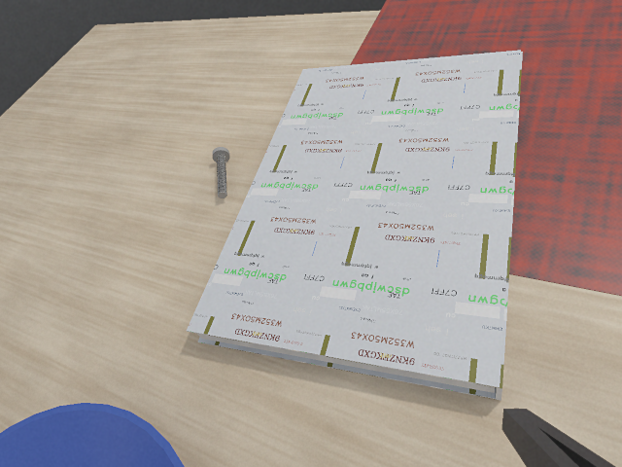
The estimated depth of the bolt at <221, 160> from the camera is 12 inches.
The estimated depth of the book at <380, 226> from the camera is 9 inches.
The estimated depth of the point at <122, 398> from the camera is 9 inches.
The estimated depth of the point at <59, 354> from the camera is 10 inches.
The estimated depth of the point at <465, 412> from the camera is 7 inches.
